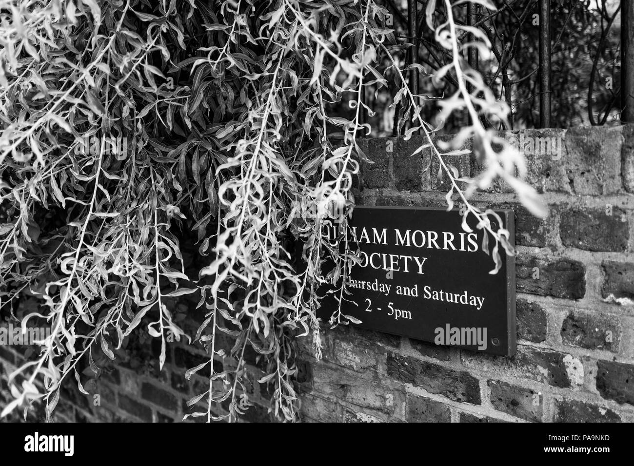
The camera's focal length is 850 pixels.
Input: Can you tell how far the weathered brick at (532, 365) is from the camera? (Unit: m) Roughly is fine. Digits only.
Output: 1.3
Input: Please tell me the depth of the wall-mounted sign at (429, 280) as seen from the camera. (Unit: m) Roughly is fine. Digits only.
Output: 1.4
